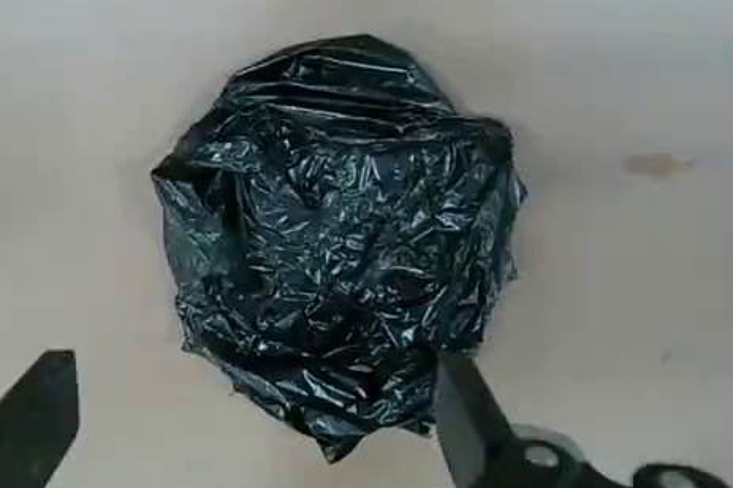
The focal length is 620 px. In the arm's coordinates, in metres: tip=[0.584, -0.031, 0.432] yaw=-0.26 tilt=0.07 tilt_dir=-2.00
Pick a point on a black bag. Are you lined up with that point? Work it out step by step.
Black bag: pixel (339, 206)
Going straight down, the gripper lands at: (297, 132)
Gap right in the picture ≈ 0.039 m
Gap up in the picture ≈ -0.074 m
Picture right, in the arm's axes = (cos(yaw), sin(yaw)) = (cos(-0.26), sin(-0.26)) = (0.966, -0.257)
Picture up, in the arm's axes = (-sin(yaw), cos(yaw)) = (0.257, 0.966)
Move = gap right × picture right + gap up × picture up = 0.039 × (0.966, -0.257) + (-0.074) × (0.257, 0.966) = (0.019, -0.082) m
Target = tip + move = (0.584, -0.031) + (0.019, -0.082) = (0.603, -0.113) m
Length of the move = √(0.019² + (-0.082)²) = 0.084 m
Lined up (within 0.02 m)? 0.084 ≥ 0.02, so no
